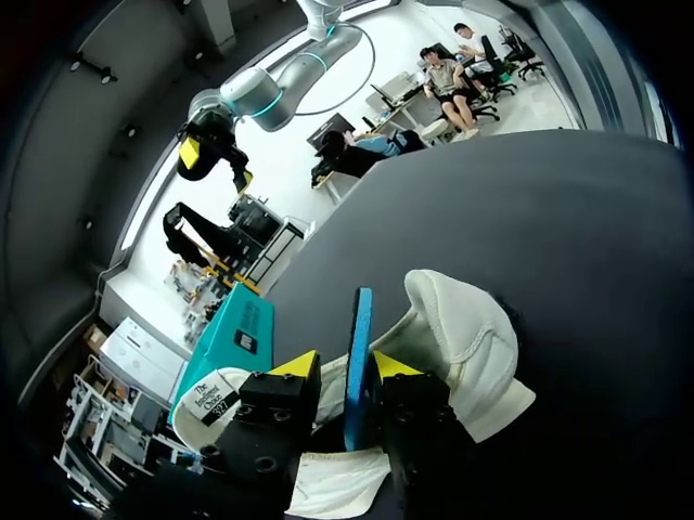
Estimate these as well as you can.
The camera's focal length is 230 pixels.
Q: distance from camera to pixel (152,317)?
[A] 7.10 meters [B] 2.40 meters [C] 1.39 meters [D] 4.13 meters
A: B
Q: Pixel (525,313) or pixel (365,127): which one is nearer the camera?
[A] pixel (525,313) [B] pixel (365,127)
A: A
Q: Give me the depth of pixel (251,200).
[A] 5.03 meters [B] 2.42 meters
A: B
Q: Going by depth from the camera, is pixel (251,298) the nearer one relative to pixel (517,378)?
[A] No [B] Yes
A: A
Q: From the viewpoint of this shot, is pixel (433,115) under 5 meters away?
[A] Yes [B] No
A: A
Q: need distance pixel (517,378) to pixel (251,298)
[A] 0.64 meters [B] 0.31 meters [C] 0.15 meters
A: A
